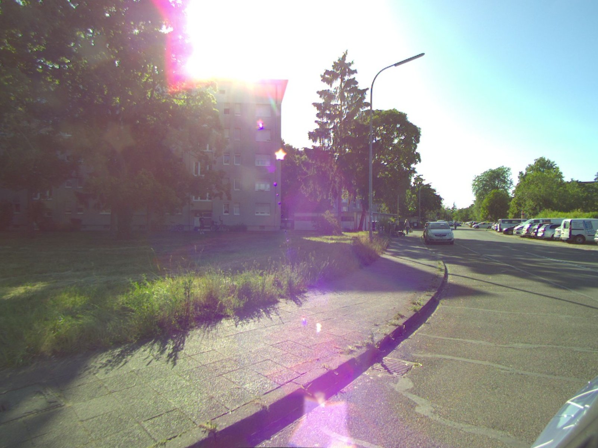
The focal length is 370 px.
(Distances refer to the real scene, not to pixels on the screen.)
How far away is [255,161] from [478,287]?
112 ft

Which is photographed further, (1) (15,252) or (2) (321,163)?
(2) (321,163)

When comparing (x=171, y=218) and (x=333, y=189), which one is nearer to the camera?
(x=333, y=189)

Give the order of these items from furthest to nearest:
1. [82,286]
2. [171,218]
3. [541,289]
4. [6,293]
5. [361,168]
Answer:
[171,218]
[361,168]
[541,289]
[82,286]
[6,293]

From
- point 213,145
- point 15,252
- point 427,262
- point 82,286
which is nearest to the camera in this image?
point 82,286

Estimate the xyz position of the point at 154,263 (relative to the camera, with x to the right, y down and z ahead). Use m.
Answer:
(-4.26, 1.11, 10.81)

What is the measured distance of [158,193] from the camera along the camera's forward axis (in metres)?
18.0

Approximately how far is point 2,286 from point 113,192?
38.6 feet

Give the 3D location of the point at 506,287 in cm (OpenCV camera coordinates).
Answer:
(486, 143, 898)

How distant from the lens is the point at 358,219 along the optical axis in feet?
163

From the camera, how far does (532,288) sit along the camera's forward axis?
8840mm

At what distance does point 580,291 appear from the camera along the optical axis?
847cm

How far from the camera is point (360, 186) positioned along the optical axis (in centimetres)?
3398

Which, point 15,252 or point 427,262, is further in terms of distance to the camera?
point 15,252

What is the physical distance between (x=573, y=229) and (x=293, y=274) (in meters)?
28.0

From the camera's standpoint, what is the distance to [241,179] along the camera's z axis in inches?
1596

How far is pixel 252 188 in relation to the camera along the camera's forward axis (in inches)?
1603

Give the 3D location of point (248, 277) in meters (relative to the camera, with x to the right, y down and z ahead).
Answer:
(-1.06, 1.08, 7.70)

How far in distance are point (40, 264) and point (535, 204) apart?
74.3m

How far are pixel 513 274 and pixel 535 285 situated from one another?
1839mm

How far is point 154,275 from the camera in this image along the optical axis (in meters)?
8.12

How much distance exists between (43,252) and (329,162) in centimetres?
2421

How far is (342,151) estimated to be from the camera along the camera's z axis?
3426cm
